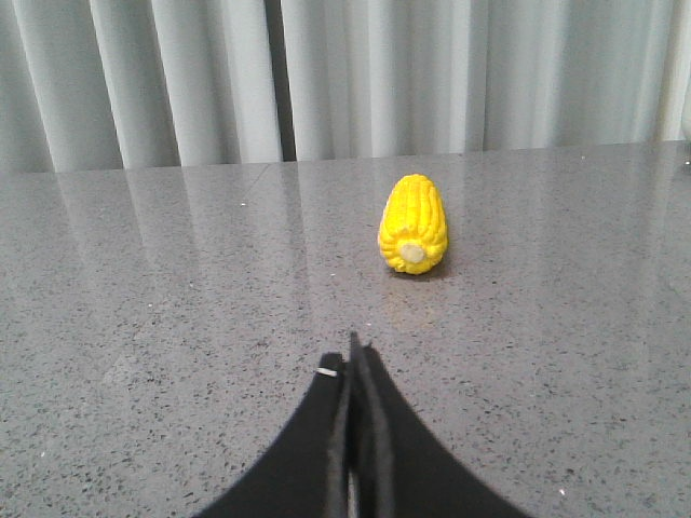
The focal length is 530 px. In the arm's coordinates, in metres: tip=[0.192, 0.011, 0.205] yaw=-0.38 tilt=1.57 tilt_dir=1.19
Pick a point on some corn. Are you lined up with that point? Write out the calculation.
Corn: at (412, 225)
Going straight down, the gripper lands: below the image
Error right in the image ≈ 0.041 m
Error up in the image ≈ 0.259 m
Image right, in the arm's axes = (cos(yaw), sin(yaw)) = (cos(-0.38), sin(-0.38)) = (0.929, -0.371)
Image up, in the arm's axes = (-sin(yaw), cos(yaw)) = (0.371, 0.929)
Move = error right × image right + error up × image up = 0.041 × (0.929, -0.371) + 0.259 × (0.371, 0.929) = (0.134, 0.225) m
Goal = tip + move = (0.192, 0.011) + (0.134, 0.225) = (0.326, 0.236) m
Distance to move = √(0.134² + 0.225²) = 0.262 m
Lined up (within 0.02 m)? 0.262 ≥ 0.02, so no
